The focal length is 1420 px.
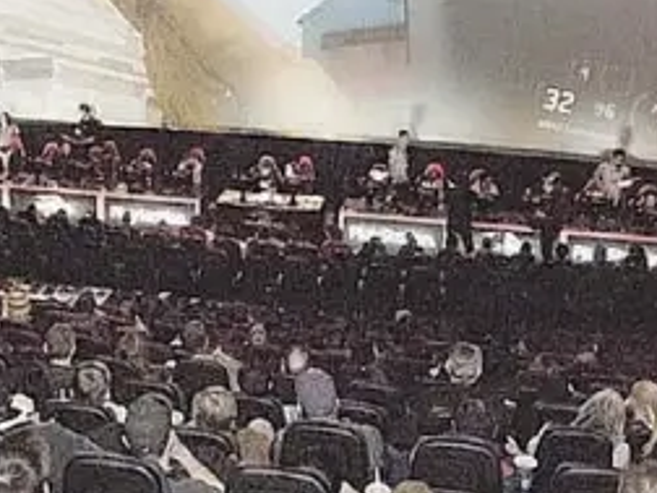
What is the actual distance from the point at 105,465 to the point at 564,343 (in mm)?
7910

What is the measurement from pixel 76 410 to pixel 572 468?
7.12ft

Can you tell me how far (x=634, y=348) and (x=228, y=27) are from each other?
513cm

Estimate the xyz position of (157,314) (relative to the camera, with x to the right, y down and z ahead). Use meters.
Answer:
(-1.40, 0.56, 11.60)

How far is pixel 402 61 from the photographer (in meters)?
14.3

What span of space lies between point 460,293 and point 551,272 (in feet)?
2.57

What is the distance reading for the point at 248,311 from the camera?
1262cm

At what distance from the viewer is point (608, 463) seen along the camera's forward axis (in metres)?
6.75

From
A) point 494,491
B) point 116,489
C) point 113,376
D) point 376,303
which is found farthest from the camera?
point 376,303

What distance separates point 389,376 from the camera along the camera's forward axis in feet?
30.3

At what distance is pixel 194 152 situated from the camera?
1446 centimetres

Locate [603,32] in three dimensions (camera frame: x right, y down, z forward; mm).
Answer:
(2519, -1988, 13711)

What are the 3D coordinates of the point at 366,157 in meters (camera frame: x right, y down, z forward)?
(0.38, -0.93, 15.05)

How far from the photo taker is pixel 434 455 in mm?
6219

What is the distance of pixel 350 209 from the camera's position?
1413 cm

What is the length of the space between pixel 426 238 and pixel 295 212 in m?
1.28

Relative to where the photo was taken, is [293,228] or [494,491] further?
[293,228]

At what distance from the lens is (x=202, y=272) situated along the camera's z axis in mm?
12872

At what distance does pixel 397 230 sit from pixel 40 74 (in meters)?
4.26

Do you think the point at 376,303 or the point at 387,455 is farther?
the point at 376,303

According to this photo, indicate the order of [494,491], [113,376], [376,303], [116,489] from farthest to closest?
[376,303], [113,376], [494,491], [116,489]

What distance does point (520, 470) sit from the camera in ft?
23.1
